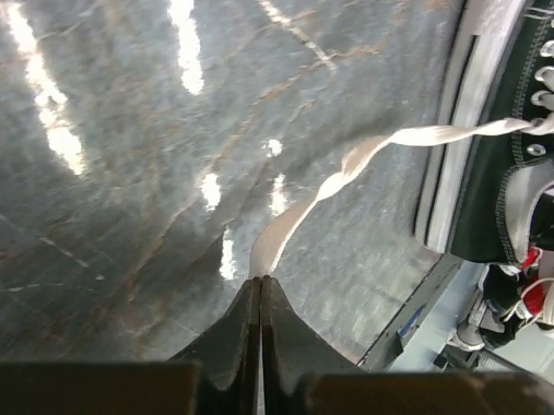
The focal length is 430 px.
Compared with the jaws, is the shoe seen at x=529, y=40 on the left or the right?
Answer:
right
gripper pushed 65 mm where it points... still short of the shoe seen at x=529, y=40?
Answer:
yes
